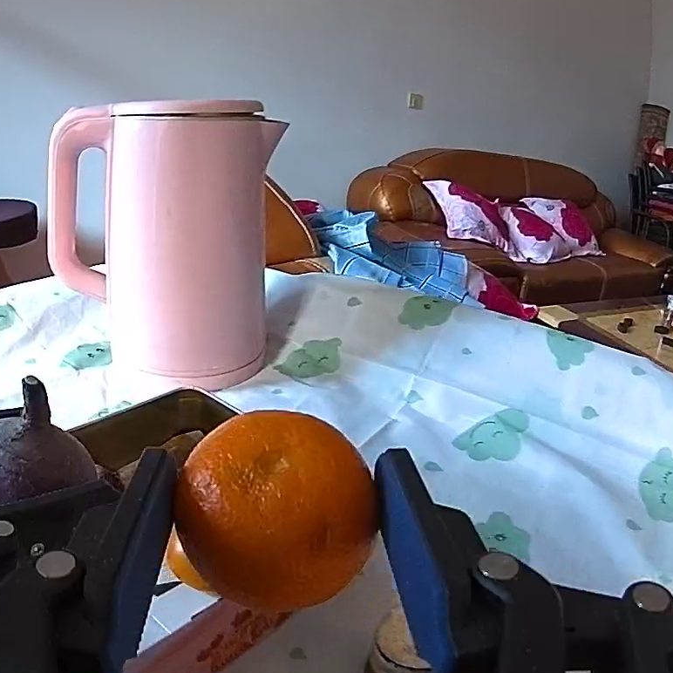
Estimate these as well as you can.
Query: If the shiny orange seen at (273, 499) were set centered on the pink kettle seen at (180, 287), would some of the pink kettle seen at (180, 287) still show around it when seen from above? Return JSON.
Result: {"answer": "yes"}
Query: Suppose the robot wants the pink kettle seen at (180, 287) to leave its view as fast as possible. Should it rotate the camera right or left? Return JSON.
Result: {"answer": "right"}
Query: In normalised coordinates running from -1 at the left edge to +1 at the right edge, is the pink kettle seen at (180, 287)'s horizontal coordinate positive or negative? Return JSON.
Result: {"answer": "negative"}
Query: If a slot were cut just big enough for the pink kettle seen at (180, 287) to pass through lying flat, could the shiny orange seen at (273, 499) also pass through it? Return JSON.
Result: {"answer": "yes"}
